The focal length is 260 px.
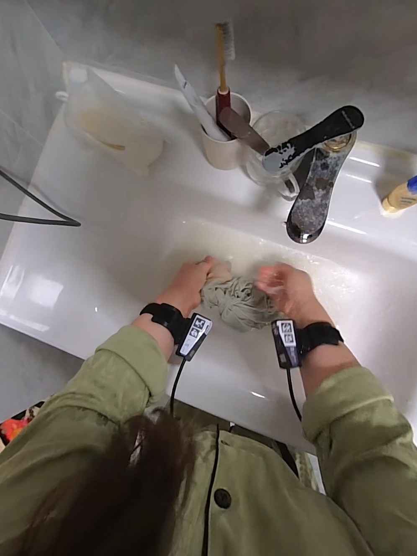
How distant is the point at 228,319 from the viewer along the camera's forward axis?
51.5 centimetres

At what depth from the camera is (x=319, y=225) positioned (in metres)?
0.292

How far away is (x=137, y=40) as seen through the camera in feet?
1.163

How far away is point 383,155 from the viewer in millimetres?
386

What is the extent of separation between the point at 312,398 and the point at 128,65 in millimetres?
560

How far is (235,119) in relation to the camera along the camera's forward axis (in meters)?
0.281

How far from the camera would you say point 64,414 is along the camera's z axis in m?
0.274

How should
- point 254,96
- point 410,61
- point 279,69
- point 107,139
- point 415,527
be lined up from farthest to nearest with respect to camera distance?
point 107,139, point 254,96, point 279,69, point 410,61, point 415,527

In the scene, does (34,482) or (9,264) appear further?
(9,264)

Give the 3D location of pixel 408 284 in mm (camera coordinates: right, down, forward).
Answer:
(373, 11, 479)

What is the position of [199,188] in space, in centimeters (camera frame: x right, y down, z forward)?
(-1.8, -17.6, 50.8)

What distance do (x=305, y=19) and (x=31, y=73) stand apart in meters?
0.400

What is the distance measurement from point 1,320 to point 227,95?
519 mm

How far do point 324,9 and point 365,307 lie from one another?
47.4 centimetres

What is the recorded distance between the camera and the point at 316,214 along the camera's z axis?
292 mm

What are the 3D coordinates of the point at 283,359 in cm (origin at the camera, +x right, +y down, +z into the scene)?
(10.9, 11.8, 37.6)

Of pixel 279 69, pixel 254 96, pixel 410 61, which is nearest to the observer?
pixel 410 61

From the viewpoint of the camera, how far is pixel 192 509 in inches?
8.35

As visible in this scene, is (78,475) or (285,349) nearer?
(78,475)

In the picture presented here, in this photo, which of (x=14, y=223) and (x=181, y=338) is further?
(x=14, y=223)

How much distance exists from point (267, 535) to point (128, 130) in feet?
1.702

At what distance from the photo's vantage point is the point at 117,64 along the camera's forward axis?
40.8 centimetres

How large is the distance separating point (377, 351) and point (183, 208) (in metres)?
0.469
